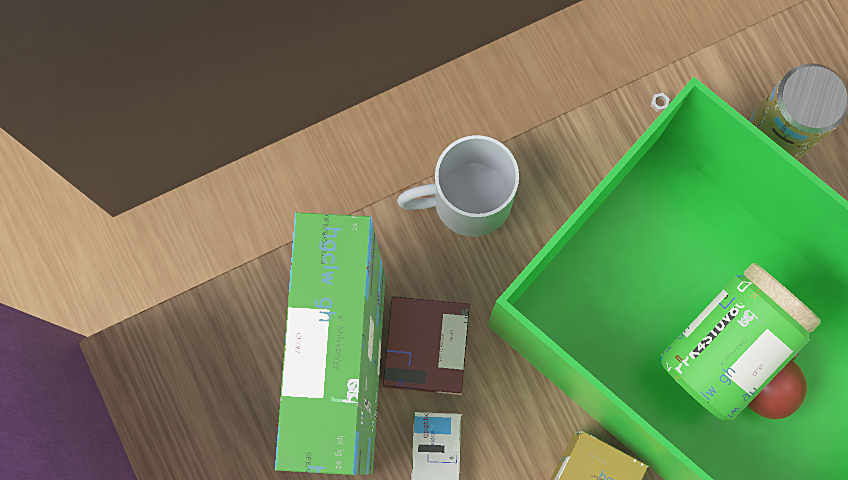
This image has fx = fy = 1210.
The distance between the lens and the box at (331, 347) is 0.88 m.
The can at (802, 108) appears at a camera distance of 1.08 m.
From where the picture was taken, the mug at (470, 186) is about 1.19 m away.
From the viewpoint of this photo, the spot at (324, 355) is 0.88 m away.
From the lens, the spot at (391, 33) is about 1.67 m away.
